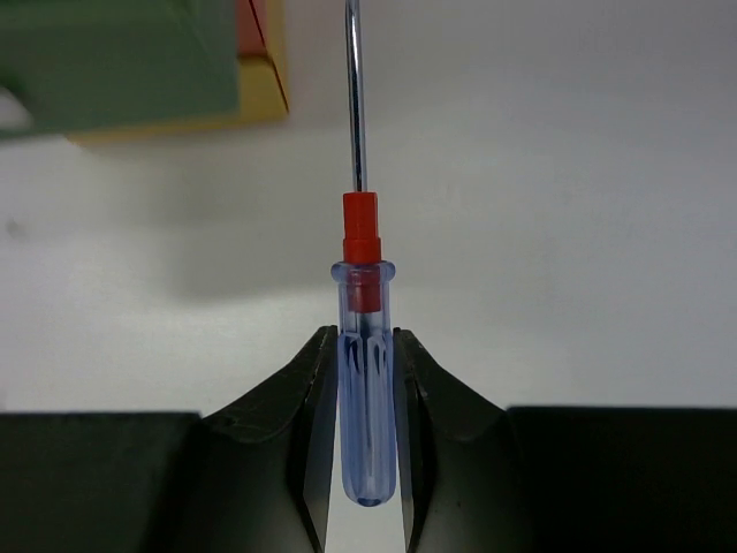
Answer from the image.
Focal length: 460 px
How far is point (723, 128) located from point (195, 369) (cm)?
Around 43.1cm.
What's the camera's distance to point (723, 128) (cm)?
About 34.2cm from the camera.
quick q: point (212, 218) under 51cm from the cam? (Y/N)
Y.
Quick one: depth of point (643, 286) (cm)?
31.5cm, roughly.
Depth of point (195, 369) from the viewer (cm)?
The depth is 31.6cm.
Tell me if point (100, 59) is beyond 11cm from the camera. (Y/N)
Y.
